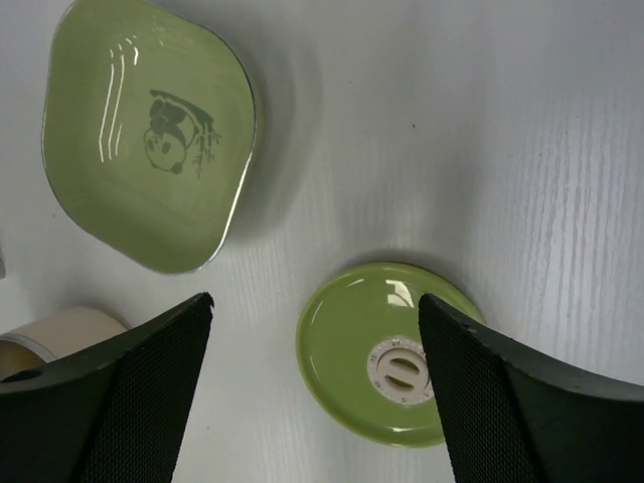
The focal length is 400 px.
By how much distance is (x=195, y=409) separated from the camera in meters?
0.310

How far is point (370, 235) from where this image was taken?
224 millimetres

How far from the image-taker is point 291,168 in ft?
0.755

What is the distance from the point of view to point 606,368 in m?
0.197

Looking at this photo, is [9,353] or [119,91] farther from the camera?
[9,353]

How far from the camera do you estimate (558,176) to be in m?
0.184

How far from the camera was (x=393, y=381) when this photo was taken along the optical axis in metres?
0.234

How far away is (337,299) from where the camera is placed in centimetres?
23.1

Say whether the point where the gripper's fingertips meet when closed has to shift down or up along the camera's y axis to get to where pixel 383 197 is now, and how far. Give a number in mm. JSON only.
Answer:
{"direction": "up", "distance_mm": 46}

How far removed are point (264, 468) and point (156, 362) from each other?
9.74 inches

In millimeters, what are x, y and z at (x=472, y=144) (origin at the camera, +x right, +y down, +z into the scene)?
(74, -50, 193)

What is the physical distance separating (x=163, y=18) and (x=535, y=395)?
231 mm

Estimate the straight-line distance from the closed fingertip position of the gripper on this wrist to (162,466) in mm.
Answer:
71

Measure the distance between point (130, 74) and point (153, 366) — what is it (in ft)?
0.710

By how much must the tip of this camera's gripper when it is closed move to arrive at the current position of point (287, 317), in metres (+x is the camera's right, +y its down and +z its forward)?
(-0.019, 0.027, 0.109)

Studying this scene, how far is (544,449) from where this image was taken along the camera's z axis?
65mm

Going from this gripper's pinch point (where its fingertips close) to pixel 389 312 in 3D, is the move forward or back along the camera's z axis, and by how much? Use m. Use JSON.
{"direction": "forward", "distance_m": 0.072}

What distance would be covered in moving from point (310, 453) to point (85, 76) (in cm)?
28.9

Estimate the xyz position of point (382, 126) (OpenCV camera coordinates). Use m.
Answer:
(0.032, -0.062, 0.206)

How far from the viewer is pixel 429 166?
0.203 m

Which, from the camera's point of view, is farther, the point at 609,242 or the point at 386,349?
the point at 386,349

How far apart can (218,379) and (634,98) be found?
29.5 cm

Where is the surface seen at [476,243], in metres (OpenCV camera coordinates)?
(0.080, -0.001, 0.204)

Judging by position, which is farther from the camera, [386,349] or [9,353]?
[9,353]

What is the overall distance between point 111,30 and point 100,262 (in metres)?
0.168

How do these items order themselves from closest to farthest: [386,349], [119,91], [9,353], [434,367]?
[434,367] → [386,349] → [119,91] → [9,353]

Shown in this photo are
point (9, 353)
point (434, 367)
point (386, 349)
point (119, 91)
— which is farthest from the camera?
point (9, 353)
